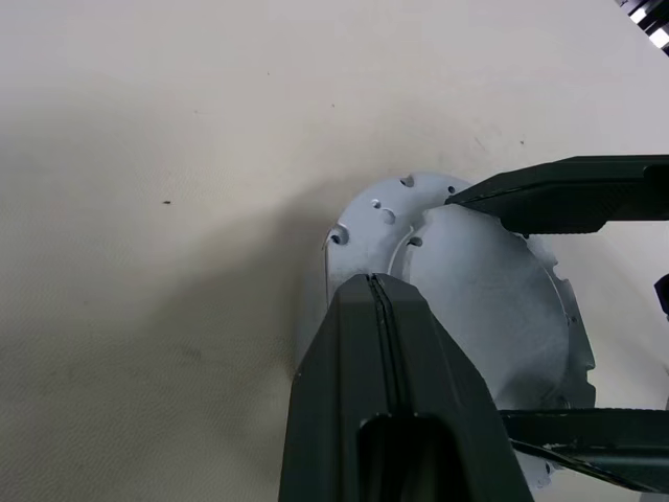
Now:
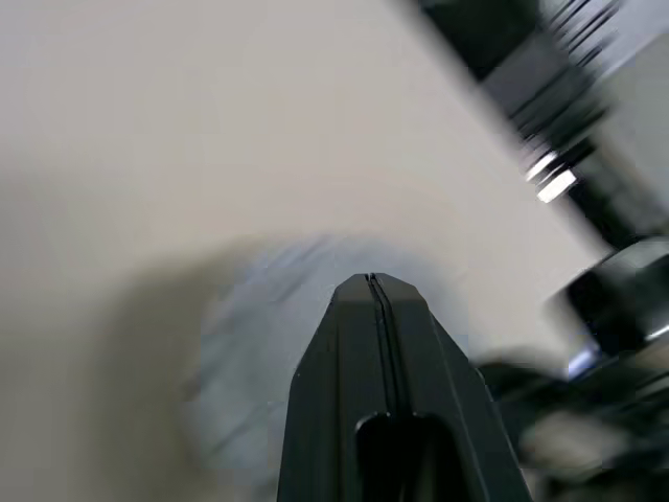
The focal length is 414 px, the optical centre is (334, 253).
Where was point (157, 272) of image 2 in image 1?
[233, 215]
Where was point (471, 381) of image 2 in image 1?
on the gripper
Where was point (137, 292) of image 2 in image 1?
[217, 240]
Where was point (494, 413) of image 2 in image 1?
on the gripper
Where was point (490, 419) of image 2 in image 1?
on the gripper
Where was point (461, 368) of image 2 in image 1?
on the gripper
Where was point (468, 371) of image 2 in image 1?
on the gripper
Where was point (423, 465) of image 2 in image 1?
on the gripper
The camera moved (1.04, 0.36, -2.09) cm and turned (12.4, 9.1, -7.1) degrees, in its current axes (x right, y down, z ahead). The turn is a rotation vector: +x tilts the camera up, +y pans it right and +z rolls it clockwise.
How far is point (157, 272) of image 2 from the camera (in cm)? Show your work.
Match in image 1: (233, 215)
Lens distortion: small
Corrected for the turn = (233, 215) rotated by (-12.4, -9.1, 7.1) degrees = (160, 288)
Disparity in y = 288 − 272 = 16 px
Pixels from centre = 288 − 253 = 35 px
Depth = (focal length × move down − pixels from centre × move ahead) / disparity = (414 × 0.36 − 35 × (-2.09)) / 16 = (149.04 − (-73.15)) / 16 = 222.19 / 16 = 13.9 cm
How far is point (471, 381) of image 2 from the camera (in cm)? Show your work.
Match in image 1: it moves with the camera, so can't triangulate
Depth by eye ≈ 6.5 cm
